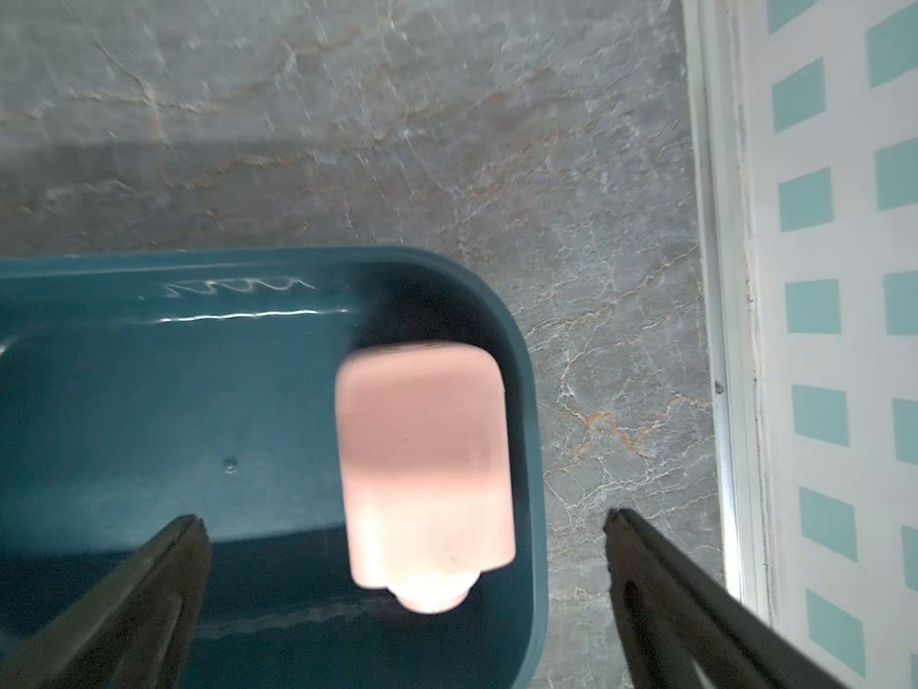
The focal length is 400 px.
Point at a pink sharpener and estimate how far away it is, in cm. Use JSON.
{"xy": [423, 473], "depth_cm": 12.2}
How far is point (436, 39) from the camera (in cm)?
21.0
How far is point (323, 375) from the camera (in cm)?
19.6
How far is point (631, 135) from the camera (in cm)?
22.2
